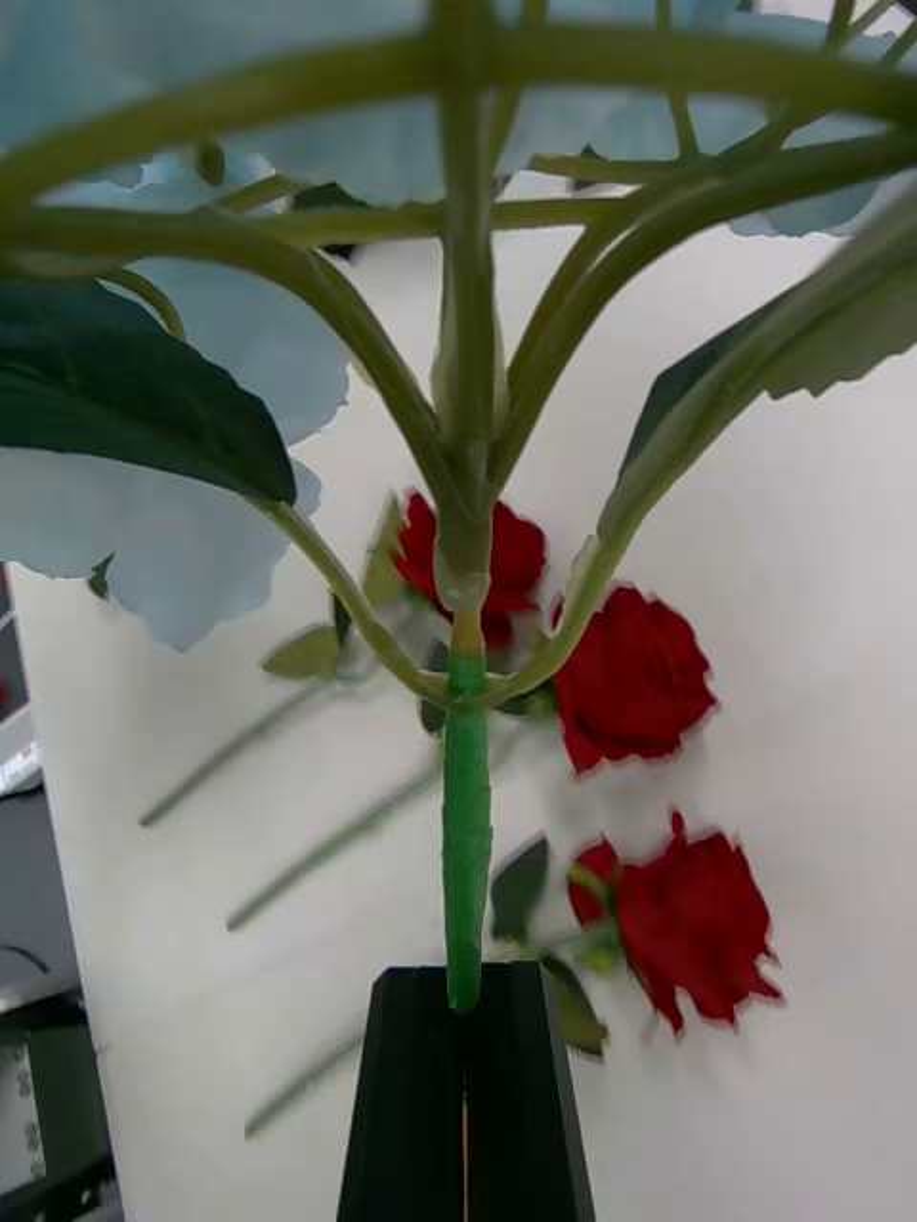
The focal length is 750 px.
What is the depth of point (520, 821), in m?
0.397
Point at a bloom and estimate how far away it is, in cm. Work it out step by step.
Location: (705, 919)
Endpoints: (625, 954), (756, 888)
Size in pixels = √((756 − 625)² + (954 − 888)²) = 147 px
True size ≈ 6.2 cm
Depth = focal length × true size ÷ size in pixels = 750 × 6.2 ÷ 147 = 31.6 cm
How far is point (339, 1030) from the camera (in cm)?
40.4
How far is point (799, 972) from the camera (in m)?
0.334
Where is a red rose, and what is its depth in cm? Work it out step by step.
Location: (640, 676)
Endpoints: (614, 588), (647, 756)
Size in pixels = √((647 − 614)² + (756 − 588)²) = 171 px
True size ≈ 8.0 cm
Depth = focal length × true size ÷ size in pixels = 750 × 8.0 ÷ 171 = 35.1 cm
